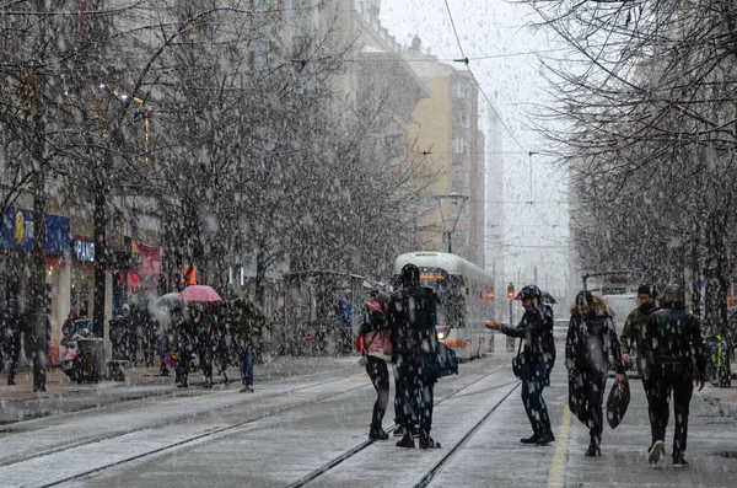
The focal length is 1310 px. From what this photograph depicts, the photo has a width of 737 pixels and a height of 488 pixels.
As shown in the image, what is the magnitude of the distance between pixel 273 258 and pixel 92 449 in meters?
30.8

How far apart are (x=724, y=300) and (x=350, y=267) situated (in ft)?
74.0

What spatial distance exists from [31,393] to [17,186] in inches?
154

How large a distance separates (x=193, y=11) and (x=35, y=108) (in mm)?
10371

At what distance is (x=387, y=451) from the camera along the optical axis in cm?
1310

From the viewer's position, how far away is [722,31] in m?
16.3

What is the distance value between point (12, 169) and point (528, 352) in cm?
1490

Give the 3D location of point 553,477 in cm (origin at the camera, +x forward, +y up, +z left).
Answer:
(1095, -194, -154)

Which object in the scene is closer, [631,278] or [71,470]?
[71,470]

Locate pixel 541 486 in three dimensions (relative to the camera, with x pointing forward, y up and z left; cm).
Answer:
(1041, -192, -137)

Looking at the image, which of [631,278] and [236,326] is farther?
[631,278]

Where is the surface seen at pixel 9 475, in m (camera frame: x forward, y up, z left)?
(11.24, -1.98, 3.07)

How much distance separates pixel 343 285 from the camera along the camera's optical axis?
46812 mm

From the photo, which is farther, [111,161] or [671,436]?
[111,161]

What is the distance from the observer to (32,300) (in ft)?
77.0

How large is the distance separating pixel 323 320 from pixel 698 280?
14937mm

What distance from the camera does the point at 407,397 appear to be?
1332 centimetres

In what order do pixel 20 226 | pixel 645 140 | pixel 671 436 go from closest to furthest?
1. pixel 671 436
2. pixel 645 140
3. pixel 20 226

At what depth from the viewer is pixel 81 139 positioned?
22219 mm

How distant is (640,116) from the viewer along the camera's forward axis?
725 inches

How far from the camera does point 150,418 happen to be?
17.6 meters

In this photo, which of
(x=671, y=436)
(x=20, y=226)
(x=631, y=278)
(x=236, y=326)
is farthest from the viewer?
(x=631, y=278)

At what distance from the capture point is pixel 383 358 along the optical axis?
44.6 feet
